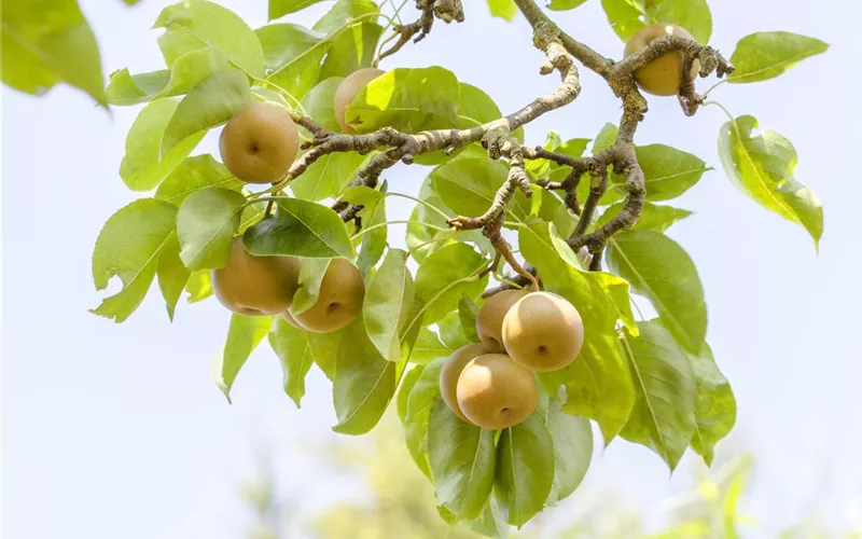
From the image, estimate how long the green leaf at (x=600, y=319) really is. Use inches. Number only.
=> 6.3
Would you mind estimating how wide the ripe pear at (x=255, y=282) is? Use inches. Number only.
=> 2.4
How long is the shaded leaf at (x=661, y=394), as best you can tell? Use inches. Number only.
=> 4.6
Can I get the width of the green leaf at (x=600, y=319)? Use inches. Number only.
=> 3.2
